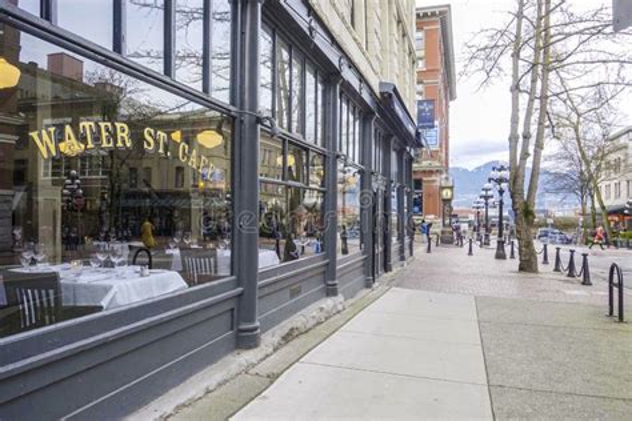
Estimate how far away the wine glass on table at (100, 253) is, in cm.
591.8
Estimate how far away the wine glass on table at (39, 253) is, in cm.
578.1
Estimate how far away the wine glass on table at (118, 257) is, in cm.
586.5
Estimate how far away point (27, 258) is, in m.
5.48
